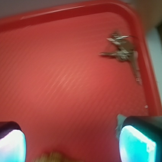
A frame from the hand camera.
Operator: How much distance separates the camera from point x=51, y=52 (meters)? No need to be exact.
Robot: 0.23 m
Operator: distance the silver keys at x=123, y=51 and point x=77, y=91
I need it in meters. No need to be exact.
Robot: 0.11 m
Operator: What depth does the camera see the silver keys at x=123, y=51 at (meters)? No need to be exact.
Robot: 0.23 m
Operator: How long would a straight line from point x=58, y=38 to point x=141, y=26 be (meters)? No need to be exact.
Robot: 0.15 m
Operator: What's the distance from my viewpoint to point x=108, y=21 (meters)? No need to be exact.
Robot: 0.24 m
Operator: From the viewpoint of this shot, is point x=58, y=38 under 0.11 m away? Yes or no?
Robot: no
